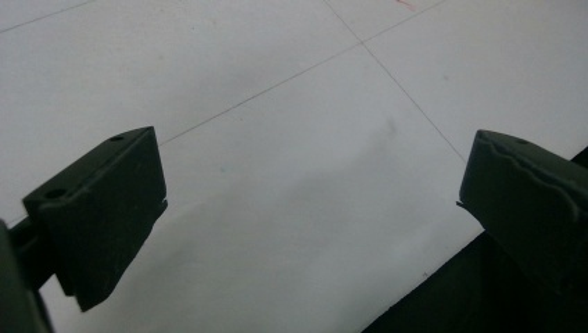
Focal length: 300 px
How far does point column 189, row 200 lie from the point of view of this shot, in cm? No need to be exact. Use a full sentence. The camera is separated from point column 189, row 200 by 12 centimetres.
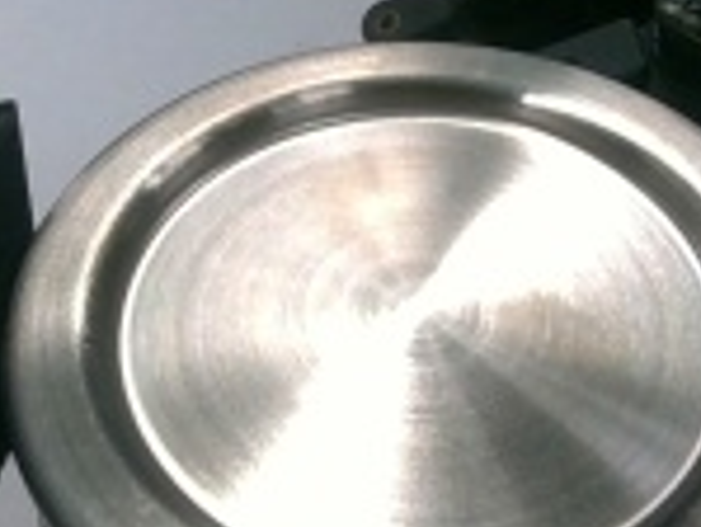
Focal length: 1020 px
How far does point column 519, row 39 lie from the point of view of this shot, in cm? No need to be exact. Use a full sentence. The camera is separated from point column 519, row 39 by 17 centimetres.
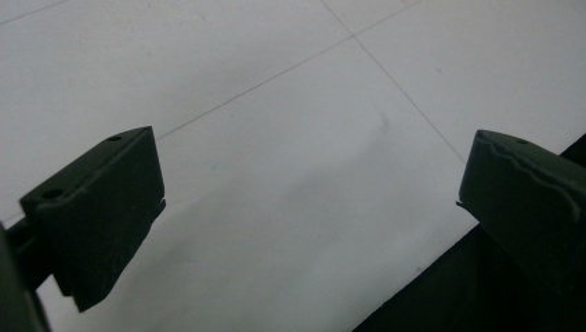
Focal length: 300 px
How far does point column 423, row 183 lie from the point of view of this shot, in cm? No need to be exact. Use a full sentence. The camera is separated from point column 423, row 183 by 13 centimetres.
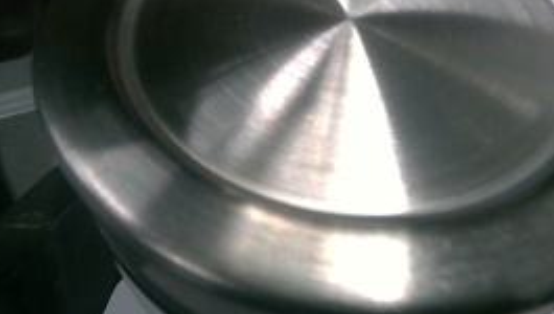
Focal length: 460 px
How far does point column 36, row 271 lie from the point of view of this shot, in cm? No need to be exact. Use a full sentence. The camera is separated from point column 36, row 271 by 8 centimetres.
